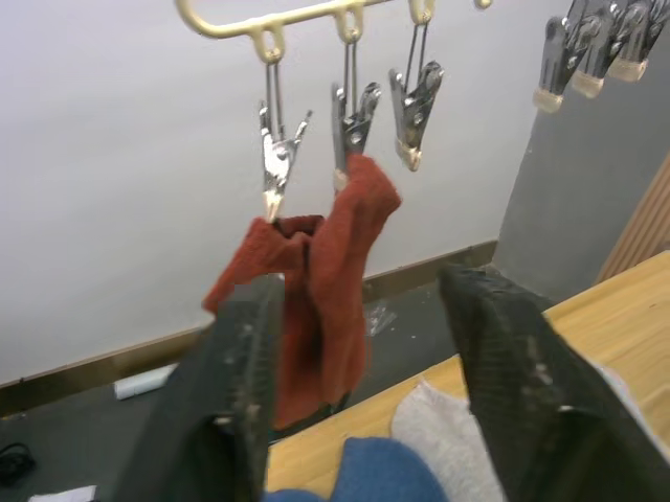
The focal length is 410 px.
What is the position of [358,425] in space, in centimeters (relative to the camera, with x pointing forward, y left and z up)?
(29.8, -1.8, -12.8)

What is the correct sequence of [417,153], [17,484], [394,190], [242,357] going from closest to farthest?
[242,357] < [394,190] < [417,153] < [17,484]

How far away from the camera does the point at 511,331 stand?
0.07 metres

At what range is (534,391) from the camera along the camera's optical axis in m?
0.06

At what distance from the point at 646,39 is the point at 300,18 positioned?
19.8 cm

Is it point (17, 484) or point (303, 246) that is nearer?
point (303, 246)

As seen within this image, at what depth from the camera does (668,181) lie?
856 millimetres

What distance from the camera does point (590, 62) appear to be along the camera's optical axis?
0.809 ft

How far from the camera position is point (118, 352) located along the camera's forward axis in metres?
0.97

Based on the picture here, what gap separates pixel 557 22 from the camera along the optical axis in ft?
0.80

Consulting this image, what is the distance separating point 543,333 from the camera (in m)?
0.07

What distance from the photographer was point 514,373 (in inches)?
2.62

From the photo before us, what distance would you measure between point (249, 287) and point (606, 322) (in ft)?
1.30

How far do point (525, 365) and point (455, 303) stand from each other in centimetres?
2.6

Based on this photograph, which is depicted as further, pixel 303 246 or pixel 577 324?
pixel 577 324

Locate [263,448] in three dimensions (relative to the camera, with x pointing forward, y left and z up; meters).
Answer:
(0.066, 0.011, -0.032)

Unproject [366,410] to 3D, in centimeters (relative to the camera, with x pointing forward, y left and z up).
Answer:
(30.8, -2.5, -12.1)

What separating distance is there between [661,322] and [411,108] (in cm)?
30.2

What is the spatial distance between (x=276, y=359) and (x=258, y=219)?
156mm

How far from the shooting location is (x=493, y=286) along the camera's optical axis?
0.275 feet

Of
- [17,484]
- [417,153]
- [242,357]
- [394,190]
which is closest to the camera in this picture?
[242,357]
